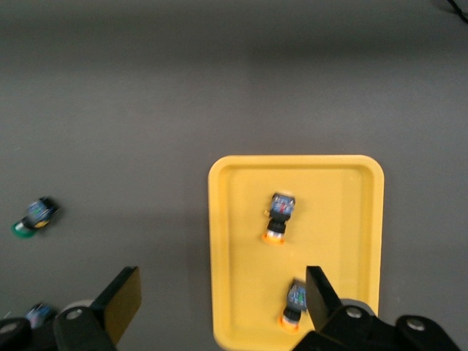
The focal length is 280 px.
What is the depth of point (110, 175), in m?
0.507
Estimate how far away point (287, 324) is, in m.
0.470
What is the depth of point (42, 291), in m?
0.557
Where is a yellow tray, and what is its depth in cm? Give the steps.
Pixel: (333, 227)
Endpoints: (210, 253), (380, 252)
Size in pixels = sqrt((380 - 210)^2 + (253 - 252)^2) = 170 px
Real size ≈ 26.8 cm
Depth = focal length * real size / size in pixels = 280 * 26.8 / 170 = 44.1 cm
